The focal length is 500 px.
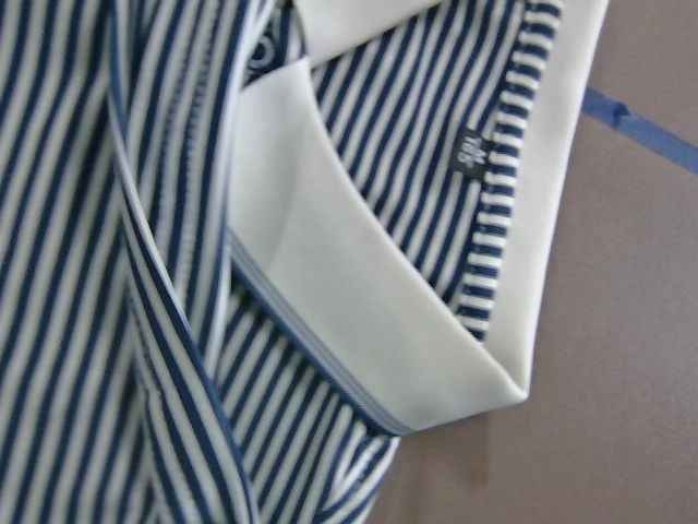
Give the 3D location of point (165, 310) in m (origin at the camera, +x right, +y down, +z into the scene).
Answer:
(-0.049, 0.013, 0.132)

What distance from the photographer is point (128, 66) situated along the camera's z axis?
0.132m

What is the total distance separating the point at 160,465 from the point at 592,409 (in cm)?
14.4

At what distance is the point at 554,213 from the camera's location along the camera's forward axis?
0.557 feet

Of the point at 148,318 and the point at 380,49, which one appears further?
the point at 380,49

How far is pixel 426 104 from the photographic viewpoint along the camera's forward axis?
0.163m

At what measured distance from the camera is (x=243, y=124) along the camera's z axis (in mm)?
142

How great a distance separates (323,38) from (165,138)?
0.180ft

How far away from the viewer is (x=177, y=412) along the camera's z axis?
0.133 meters

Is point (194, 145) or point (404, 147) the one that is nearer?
point (194, 145)

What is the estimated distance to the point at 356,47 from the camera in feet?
0.522

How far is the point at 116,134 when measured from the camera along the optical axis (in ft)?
0.427

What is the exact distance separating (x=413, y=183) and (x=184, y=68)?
75mm

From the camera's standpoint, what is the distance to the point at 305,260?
0.147m

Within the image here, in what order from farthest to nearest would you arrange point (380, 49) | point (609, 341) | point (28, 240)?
point (609, 341) → point (380, 49) → point (28, 240)

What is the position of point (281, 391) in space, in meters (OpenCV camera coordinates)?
(-0.020, 0.039, 0.149)

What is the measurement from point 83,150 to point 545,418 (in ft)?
0.549

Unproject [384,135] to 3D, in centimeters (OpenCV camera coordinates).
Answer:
(1.1, -4.0, 16.0)

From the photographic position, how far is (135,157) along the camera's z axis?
13.3cm

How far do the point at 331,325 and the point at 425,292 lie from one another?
0.100 feet

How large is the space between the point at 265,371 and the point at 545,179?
110mm

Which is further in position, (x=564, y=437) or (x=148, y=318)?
(x=564, y=437)

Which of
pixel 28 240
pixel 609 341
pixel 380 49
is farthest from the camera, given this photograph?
pixel 609 341
